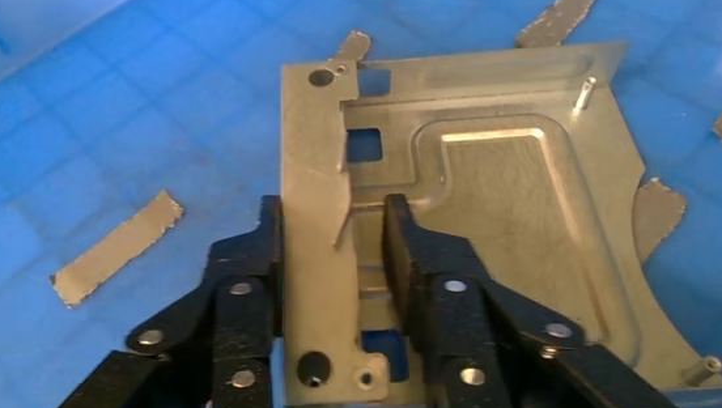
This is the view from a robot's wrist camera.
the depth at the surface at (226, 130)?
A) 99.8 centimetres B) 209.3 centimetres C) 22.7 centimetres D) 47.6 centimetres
C
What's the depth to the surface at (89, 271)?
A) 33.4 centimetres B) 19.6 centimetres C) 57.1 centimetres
B
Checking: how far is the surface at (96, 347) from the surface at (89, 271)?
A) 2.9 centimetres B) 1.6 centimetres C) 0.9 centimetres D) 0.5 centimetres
A
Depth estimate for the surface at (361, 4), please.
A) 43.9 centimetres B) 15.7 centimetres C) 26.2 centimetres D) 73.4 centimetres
C
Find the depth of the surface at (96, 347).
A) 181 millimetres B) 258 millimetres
A
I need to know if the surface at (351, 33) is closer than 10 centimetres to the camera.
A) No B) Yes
A
